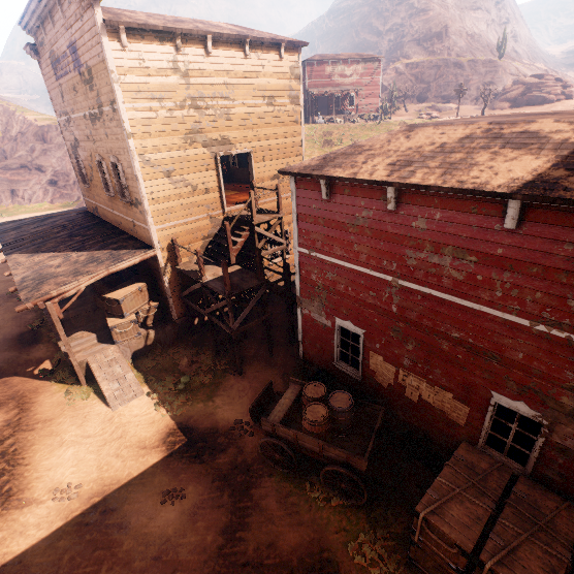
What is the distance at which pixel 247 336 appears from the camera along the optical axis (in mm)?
14134

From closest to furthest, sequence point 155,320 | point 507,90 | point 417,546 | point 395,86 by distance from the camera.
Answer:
1. point 417,546
2. point 155,320
3. point 507,90
4. point 395,86

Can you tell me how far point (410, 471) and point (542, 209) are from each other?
7.02 m

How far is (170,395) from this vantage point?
11467mm

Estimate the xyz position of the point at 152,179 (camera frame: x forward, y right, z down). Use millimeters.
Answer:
(11674, -4777, -3822)

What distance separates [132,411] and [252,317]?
21.2ft

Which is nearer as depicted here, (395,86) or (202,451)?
(202,451)

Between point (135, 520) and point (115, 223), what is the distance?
41.1ft

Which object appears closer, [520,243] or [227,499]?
[520,243]

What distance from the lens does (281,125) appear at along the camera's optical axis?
14.7 metres

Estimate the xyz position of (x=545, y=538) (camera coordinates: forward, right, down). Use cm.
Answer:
(558, 435, 423)

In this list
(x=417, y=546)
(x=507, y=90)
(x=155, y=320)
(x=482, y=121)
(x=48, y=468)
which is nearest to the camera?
(x=417, y=546)

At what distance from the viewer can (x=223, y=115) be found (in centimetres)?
1273

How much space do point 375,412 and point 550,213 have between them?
19.4ft

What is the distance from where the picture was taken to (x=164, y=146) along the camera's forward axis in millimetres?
11633

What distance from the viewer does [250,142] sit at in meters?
13.9

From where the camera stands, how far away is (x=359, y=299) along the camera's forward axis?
8.30 meters

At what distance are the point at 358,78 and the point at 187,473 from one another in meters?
47.4

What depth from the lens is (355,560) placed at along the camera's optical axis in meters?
6.90

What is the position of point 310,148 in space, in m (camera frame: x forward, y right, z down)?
(33.56, 2.35, -14.12)

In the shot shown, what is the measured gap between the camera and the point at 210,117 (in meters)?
12.4

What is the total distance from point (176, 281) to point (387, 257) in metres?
9.23

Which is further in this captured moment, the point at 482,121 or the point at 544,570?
the point at 482,121
